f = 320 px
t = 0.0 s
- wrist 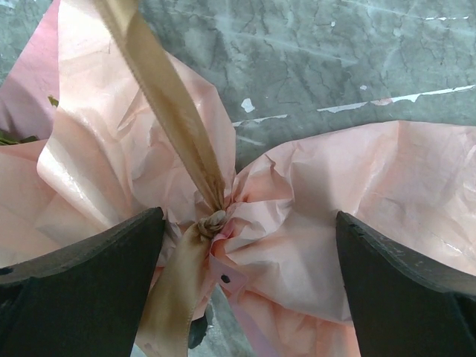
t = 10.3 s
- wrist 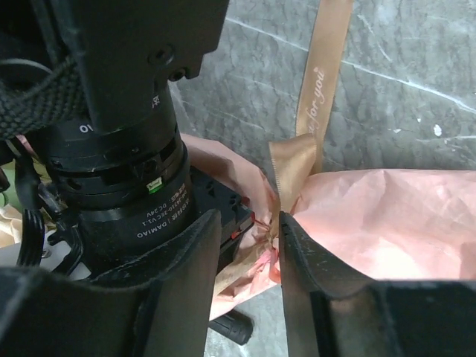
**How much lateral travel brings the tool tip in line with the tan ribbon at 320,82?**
Looks like 51 mm right.

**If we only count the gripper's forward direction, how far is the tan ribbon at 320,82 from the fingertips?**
I'd say 142 mm.

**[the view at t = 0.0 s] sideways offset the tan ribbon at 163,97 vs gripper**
For the tan ribbon at 163,97: 24 mm left.

